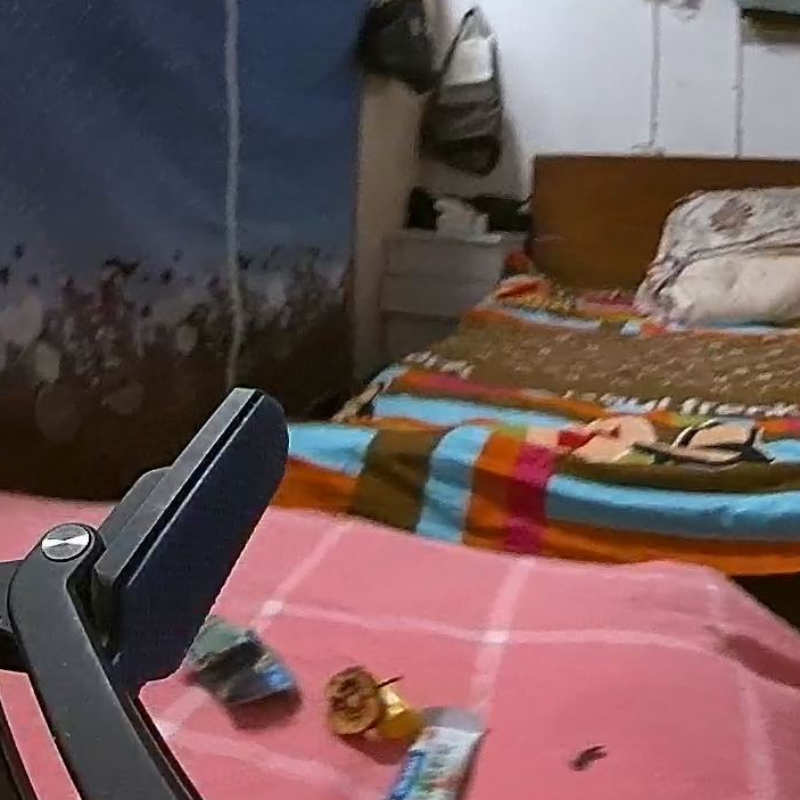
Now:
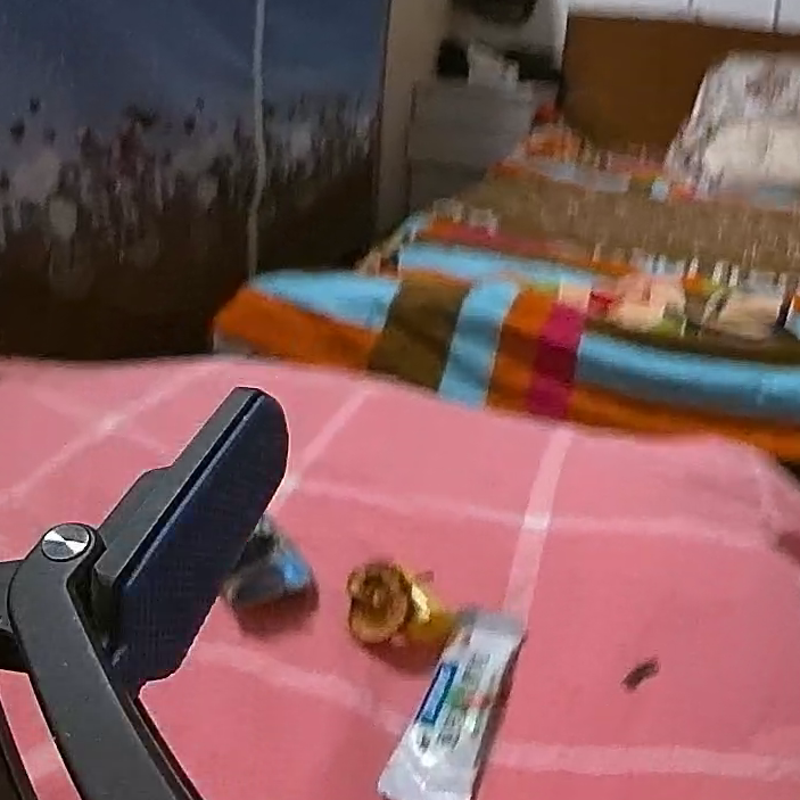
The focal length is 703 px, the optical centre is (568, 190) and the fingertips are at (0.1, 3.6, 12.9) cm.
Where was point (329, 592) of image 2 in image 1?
[310, 695]
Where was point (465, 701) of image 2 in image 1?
[432, 783]
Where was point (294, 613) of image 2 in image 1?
[279, 712]
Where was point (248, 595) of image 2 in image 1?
[238, 696]
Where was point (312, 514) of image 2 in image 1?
[294, 632]
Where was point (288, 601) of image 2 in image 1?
[274, 700]
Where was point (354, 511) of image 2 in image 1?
[332, 630]
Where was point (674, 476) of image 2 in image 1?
[628, 594]
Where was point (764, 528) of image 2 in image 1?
[712, 635]
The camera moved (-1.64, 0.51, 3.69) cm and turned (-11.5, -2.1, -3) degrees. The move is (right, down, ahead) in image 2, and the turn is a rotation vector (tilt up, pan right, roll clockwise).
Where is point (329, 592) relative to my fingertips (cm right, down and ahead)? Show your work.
In image 1: (310, 695)
Lens distortion: too large to triangulate
Depth ≈ 19.5 cm
Right of the camera ≈ -7.9 cm
Down from the camera ≈ 13.3 cm
Offset = (right, down, depth) − fingertips = (-7.9, 13.3, 19.5) − (0.1, 3.6, 12.9) = (-8.0, 9.7, 6.6) cm
Is that point where the fingertips would close? no
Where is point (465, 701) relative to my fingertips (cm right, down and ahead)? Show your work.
In image 1: (432, 783)
Lens distortion: too large to triangulate
Depth ≈ 15.9 cm
Right of the camera ≈ -2.9 cm
Down from the camera ≈ 14.5 cm
Offset = (right, down, depth) − fingertips = (-2.9, 14.5, 15.9) − (0.1, 3.6, 12.9) = (-3.0, 10.9, 3.0) cm
Is that point where the fingertips would close? no
